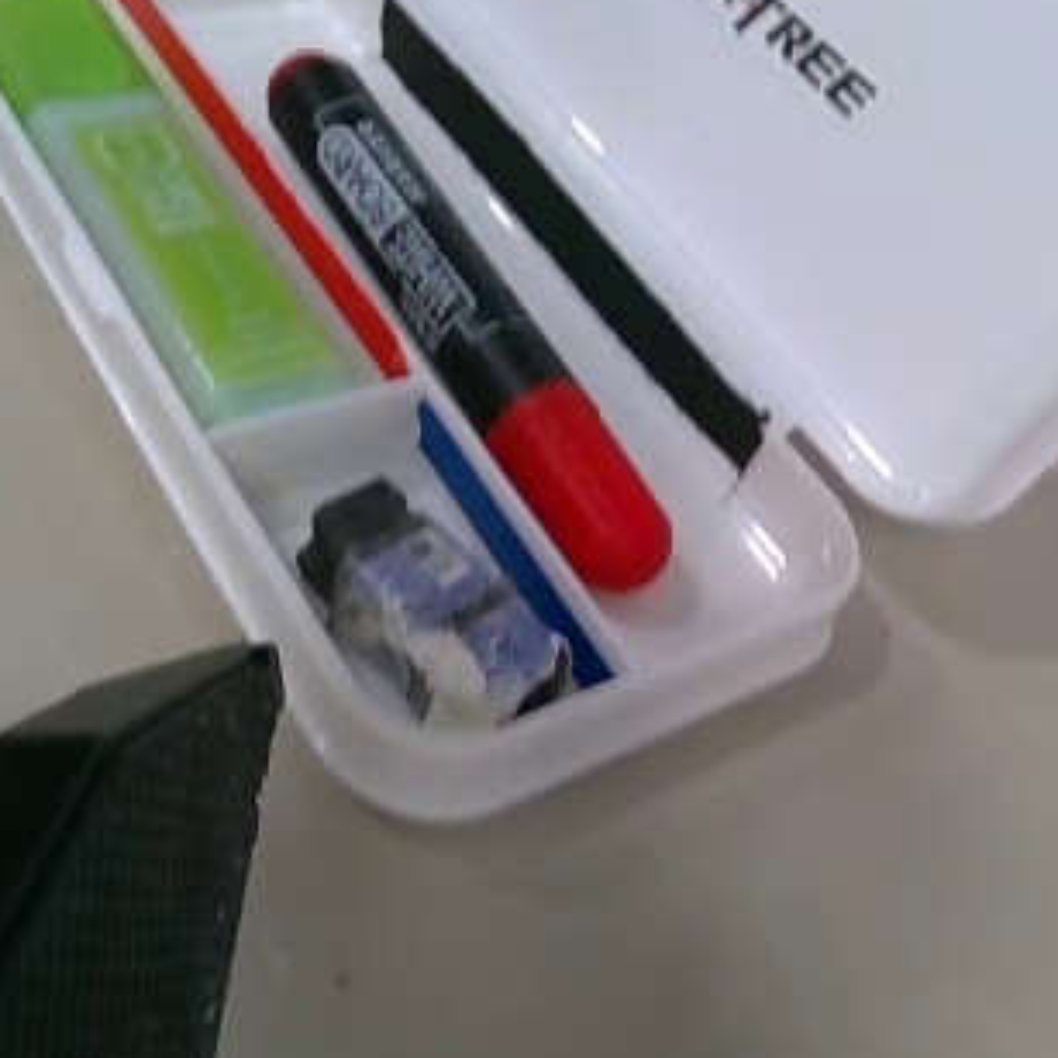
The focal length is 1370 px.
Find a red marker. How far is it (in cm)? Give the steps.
Pixel: (470, 325)
Edges: (420, 356), (511, 294)
Size in the image = sqrt((511 - 420)^2 + (356 - 294)^2) = 110 px
Actual size ≈ 1.8 cm
Depth = focal length * actual size / size in the image = 1370 * 1.8 / 110 = 22.4 cm
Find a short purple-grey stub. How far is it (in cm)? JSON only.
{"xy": [415, 604], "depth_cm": 18.3}
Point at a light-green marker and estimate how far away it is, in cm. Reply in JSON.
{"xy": [136, 156], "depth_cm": 21.7}
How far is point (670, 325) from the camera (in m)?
0.23
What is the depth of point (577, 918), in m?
0.18
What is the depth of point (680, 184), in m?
0.24
